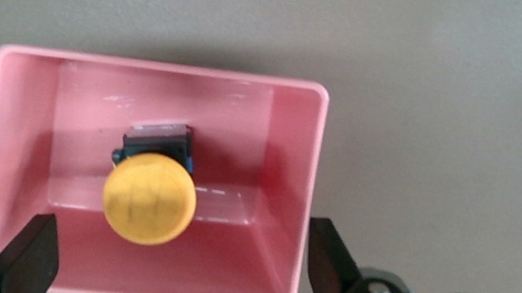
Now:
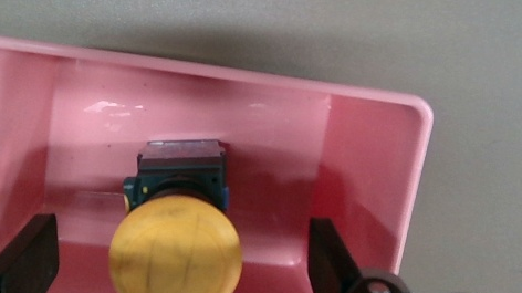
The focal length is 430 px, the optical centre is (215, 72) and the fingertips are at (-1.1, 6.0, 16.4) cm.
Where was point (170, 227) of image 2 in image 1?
[144, 173]
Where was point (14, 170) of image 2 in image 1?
[29, 150]
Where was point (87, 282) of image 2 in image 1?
[89, 234]
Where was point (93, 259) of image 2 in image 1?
[91, 220]
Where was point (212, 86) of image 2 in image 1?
[179, 81]
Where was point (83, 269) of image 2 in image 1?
[85, 226]
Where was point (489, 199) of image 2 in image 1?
[402, 169]
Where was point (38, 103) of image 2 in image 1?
[47, 96]
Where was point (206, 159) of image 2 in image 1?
[174, 136]
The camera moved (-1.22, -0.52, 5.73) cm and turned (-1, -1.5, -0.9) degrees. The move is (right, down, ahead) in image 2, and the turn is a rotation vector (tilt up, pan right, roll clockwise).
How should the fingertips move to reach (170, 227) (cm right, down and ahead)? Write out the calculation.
In image 1: (144, 173)
Lens distortion: small
Corrected for the turn = (144, 173) rotated by (1, 1.5, 0.9) degrees = (154, 164)
Parallax in y = 164 - 227 = -63 px
Pixels from centre = 164 - 72 = 92 px
Depth = (focal length * move down - pixels from centre * move ahead) / parallax = (430 * (-0.52) - 92 * 5.73) / (-63) = (-223.6 - 527.16) / (-63) = -750.76 / (-63) = 11.9 cm
Right of the camera = (x - centre x) * depth / focal length = (170 - 215) * 11.9 / 430 = -1.2 cm
Down from the camera = (y - centre y) * depth / focal length = (227 - 72) * 11.9 / 430 = 4.3 cm
Offset = (right, down, depth) - fingertips = (-1.2, 4.3, 11.9) - (-1.1, 6.0, 16.4) = (-0.1, -1.7, -4.5) cm
If I closed now, would that point be between the fingertips? no
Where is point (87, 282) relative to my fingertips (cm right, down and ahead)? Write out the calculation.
In image 1: (89, 234)
Lens distortion: small
Corrected for the turn = (89, 234) rotated by (1, 1.5, 0.9) degrees = (99, 222)
Parallax in y = 222 - 282 = -60 px
Pixels from centre = 222 - 72 = 150 px
Depth = (focal length * move down - pixels from centre * move ahead) / parallax = (430 * (-0.52) - 150 * 5.73) / (-60) = (-223.6 - 859.5) / (-60) = -1083.1 / (-60) = 18.1 cm
Right of the camera = (x - centre x) * depth / focal length = (87 - 215) * 18.1 / 430 = -5.4 cm
Down from the camera = (y - centre y) * depth / focal length = (282 - 72) * 18.1 / 430 = 8.8 cm
Offset = (right, down, depth) - fingertips = (-5.4, 8.8, 18.1) - (-1.1, 6.0, 16.4) = (-4.3, 2.8, 1.7) cm
If I closed now, would that point be between the fingertips? no
